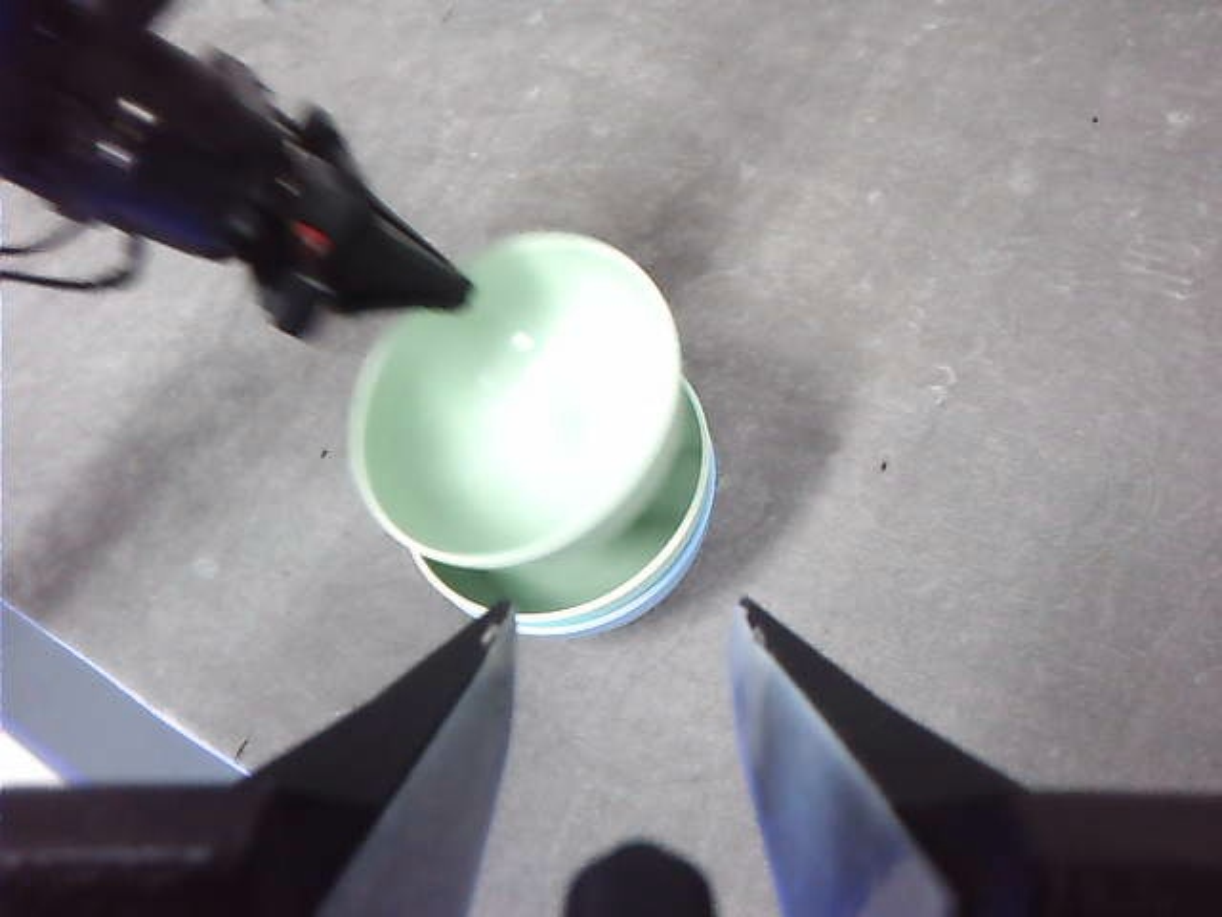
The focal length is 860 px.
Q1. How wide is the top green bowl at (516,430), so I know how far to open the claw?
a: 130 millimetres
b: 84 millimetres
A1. a

